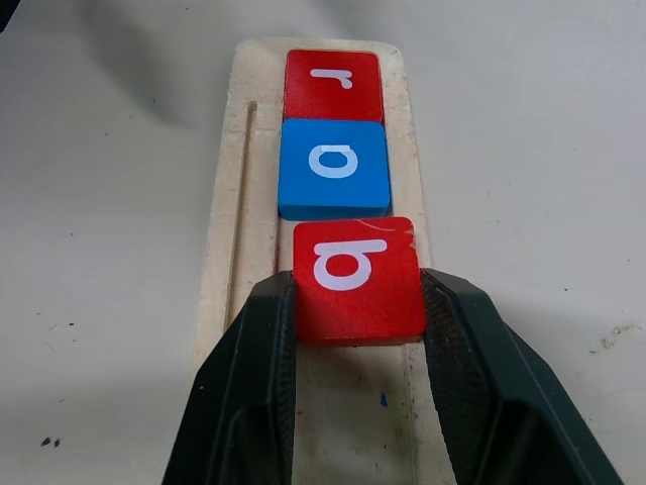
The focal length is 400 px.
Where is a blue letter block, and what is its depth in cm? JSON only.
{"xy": [333, 172], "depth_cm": 11.3}
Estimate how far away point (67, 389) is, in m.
0.094
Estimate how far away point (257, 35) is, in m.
0.153
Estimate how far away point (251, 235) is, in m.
0.109
